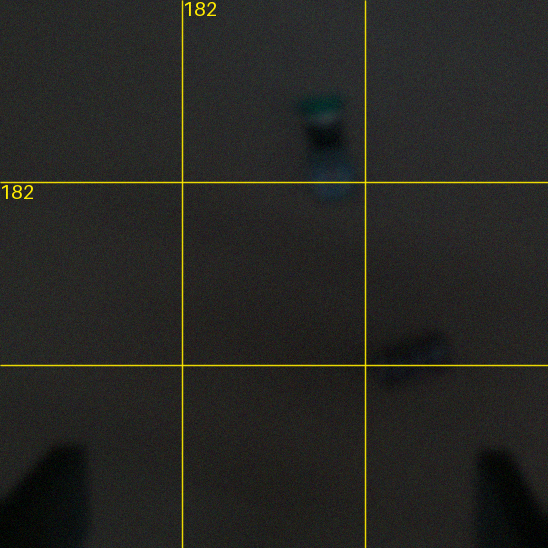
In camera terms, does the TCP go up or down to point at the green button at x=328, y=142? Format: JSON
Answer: {"result": "up"}
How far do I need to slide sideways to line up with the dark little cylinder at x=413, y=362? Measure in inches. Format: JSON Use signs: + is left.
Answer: {"left_in": -3.2}
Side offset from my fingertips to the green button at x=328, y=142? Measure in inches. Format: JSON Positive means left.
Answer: {"left_in": -0.5}
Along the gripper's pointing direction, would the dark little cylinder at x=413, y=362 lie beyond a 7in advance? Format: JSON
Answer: {"result": true}
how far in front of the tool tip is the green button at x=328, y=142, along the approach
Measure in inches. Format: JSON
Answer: {"result_in": 14.6}
